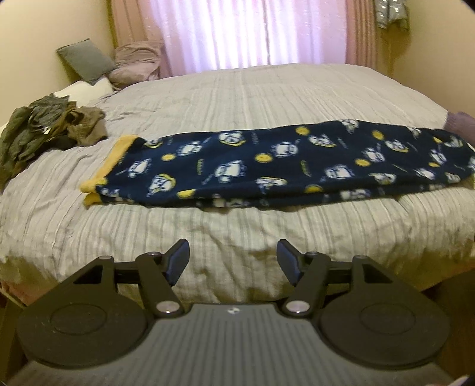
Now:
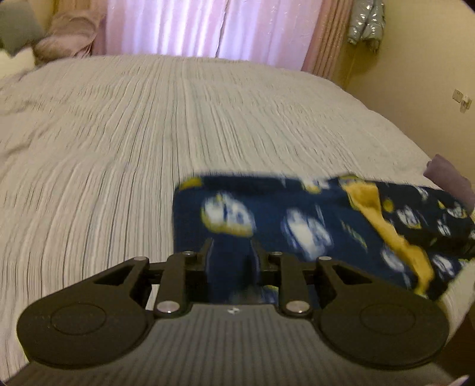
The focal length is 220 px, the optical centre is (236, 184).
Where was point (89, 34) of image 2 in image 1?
[154, 60]
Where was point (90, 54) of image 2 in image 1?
[159, 76]
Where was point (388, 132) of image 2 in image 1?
[412, 100]
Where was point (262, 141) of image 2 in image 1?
[294, 116]
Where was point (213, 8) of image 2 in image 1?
[254, 21]
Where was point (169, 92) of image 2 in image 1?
[231, 96]
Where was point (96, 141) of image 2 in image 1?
[187, 128]
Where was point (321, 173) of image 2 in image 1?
hidden
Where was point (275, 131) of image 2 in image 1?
[305, 110]
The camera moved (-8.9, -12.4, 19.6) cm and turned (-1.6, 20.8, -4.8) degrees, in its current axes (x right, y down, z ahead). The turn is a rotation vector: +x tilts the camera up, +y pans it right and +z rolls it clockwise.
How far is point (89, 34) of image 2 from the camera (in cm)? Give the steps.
Match in image 1: (154, 60)
Lens distortion: too large to triangulate
Estimated depth ≈ 97.3 cm
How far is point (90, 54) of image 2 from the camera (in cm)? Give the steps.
Match in image 1: (159, 76)
Lens distortion: too large to triangulate
Estimated depth ≈ 112.5 cm
